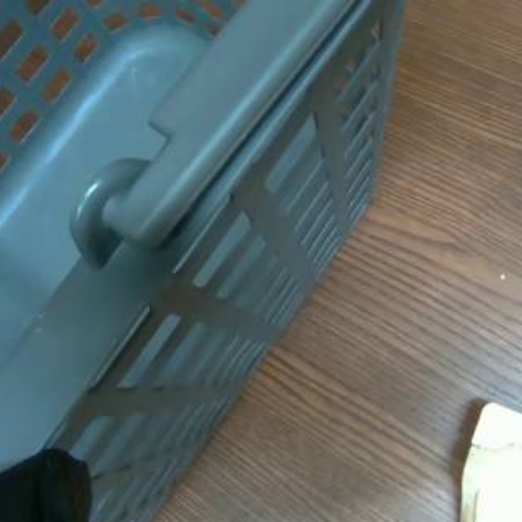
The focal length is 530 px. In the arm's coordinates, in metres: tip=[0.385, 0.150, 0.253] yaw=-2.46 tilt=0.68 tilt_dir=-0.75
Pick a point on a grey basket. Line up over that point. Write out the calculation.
Grey basket: at (15, 124)
Where the gripper would land: (374, 430)
Error right in the picture ≈ -0.246 m
Error up in the picture ≈ 0.202 m
Picture right, in the arm's axes = (cos(yaw), sin(yaw)) = (cos(-2.46), sin(-2.46)) = (-0.777, -0.630)
Picture up, in the arm's axes = (-sin(yaw), cos(yaw)) = (0.630, -0.777)
Move = error right * picture right + error up * picture up = -0.246 * (-0.777, -0.630) + 0.202 * (0.630, -0.777) = (0.318, -0.002) m
Goal = tip + move = (0.385, 0.150) + (0.318, -0.002) = (0.703, 0.148) m
Length of the move = sqrt(0.318^2 + (-0.002)^2) = 0.318 m
Lined up before moving (within 0.02 m)? 0.318 >= 0.02, so no
